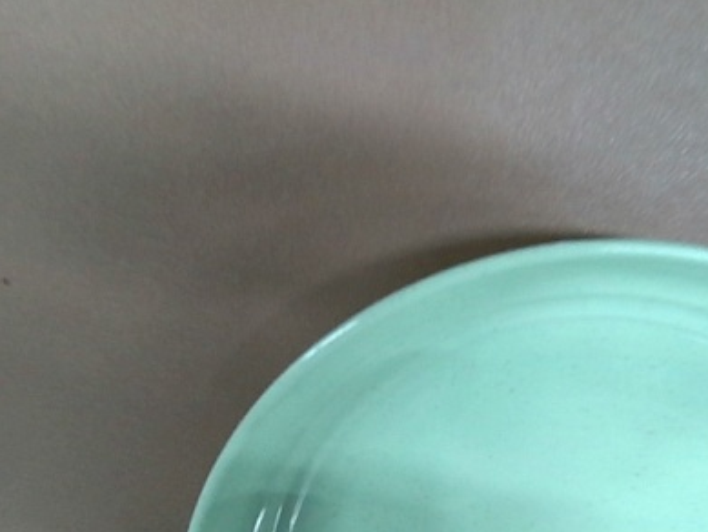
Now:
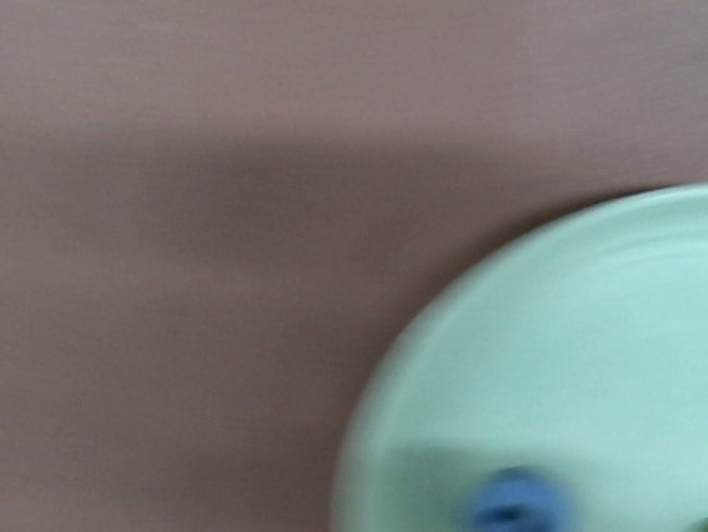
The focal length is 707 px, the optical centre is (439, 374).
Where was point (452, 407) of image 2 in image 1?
[323, 451]
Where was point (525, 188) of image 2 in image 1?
[452, 208]
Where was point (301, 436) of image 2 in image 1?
[135, 455]
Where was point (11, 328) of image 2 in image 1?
out of view
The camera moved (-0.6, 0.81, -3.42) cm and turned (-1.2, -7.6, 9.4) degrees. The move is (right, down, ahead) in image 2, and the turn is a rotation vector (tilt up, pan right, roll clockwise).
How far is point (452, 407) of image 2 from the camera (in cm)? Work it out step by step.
Match in image 1: (323, 451)
Lens distortion: small
Without the rotation = (323, 451) rotated by (1.2, 7.6, -9.4) degrees = (430, 445)
Parallax in y = 445 − 407 = 38 px
Pixels from centre = 445 − 374 = 71 px
Depth = (focal length × move down − pixels from centre × move ahead) / parallax = (707 × 0.81 − 71 × (-3.42)) / 38 = (572.67 − (-242.82)) / 38 = 815.49 / 38 = 21.5 cm
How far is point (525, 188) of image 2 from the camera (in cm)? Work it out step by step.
Match in image 1: (452, 208)
Lens distortion: small
Without the rotation = (452, 208) rotated by (1.2, 7.6, -9.4) degrees = (517, 183)
Parallax in x = 517 − 525 = -8 px, too small to triangulate
Depth ≈ 19.4 cm
